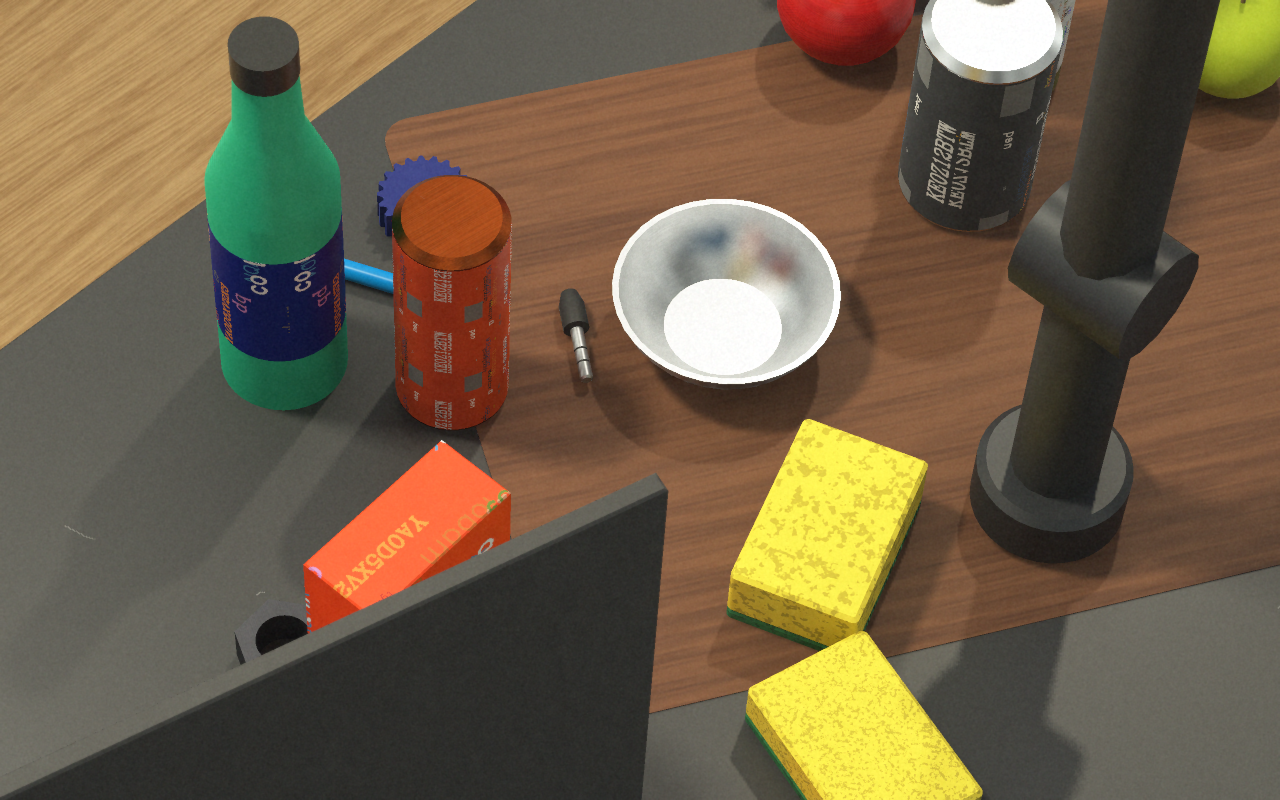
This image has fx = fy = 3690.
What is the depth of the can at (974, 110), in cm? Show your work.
Physical span ≈ 6.5 cm
Endpoints: (909, 100), (1044, 122)
Span in pixels = √((1044 - 909)² + (122 - 100)²) = 137 px
Depth = focal length × physical span / span in pixels = 3690 × 6.5 / 137 = 175.1 cm
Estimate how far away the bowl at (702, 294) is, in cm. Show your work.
Physical span ≈ 10.7 cm
Endpoints: (613, 294), (840, 294)
Span in pixels = 840 - 613 = 227 px
Depth = focal length × physical span / span in pixels = 3690 × 10.7 / 227 = 173.9 cm
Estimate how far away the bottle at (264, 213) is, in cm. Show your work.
Physical span ≈ 5.8 cm
Endpoints: (208, 218), (341, 207)
Span in pixels = √((341 - 208)² + (218 - 207)²) = 133 px
Depth = focal length × physical span / span in pixels = 3690 × 5.8 / 133 = 160.9 cm
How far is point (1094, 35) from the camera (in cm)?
187.8
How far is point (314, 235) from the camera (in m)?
1.629
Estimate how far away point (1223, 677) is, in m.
1.668
